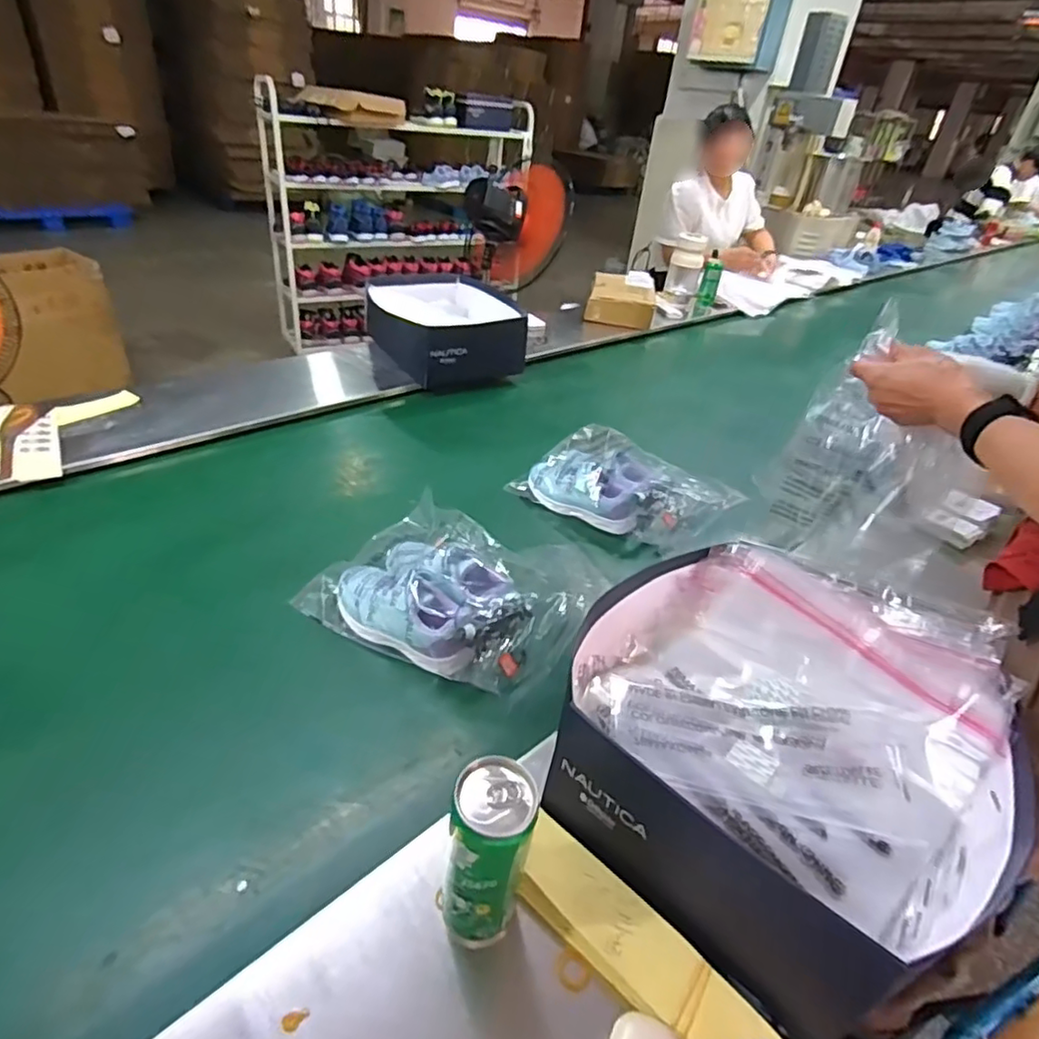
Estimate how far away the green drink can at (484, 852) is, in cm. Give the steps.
Edges: (500, 756), (478, 948)
Actual span: about 13.7 cm
Span in pixels = sqrt((500 - 478)^2 + (948 - 756)^2) = 193 px
Focal length: about 610 px
Depth = focal length * actual span / span in pixels = 610 * 13.7 / 193 = 43.3 cm
